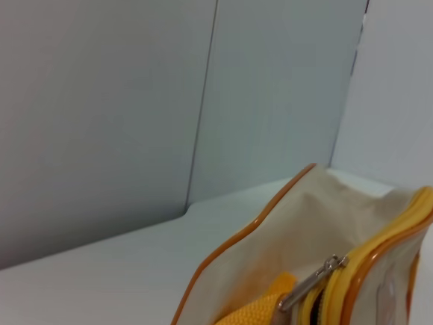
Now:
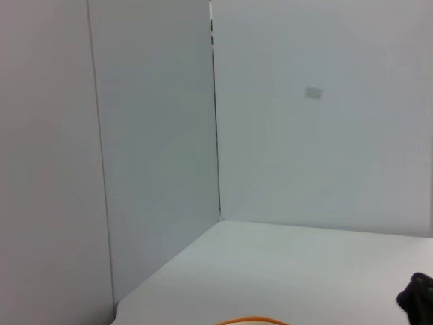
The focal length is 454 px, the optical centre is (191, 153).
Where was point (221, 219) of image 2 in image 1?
[329, 166]
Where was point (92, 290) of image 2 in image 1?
[167, 177]
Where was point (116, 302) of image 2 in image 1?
[190, 203]
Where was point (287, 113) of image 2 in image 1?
out of view
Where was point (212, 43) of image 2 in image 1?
out of view
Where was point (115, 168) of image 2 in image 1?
[224, 53]
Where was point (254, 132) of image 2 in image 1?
[400, 73]
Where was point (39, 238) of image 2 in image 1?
[120, 93]
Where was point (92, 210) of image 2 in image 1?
[187, 89]
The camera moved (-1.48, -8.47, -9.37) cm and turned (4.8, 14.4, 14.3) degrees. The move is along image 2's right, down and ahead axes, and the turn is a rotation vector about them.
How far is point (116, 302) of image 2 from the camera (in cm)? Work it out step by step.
In image 1: (190, 203)
Lens distortion: small
Without the rotation = (190, 203) rotated by (-4.8, -14.4, -14.3) degrees = (92, 257)
Disparity in y = 257 - 302 = -45 px
Pixels from centre = 257 - 153 = 104 px
Depth = (focal length * move down - pixels from centre * move ahead) / disparity = (454 * (-8.47) - 104 * (-9.37)) / (-45) = (-3845.38 - (-974.48)) / (-45) = -2870.9 / (-45) = 63.8 cm
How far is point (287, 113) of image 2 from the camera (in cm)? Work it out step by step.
In image 1: out of view, so can't triangulate
Depth by eye ~ 93.1 cm
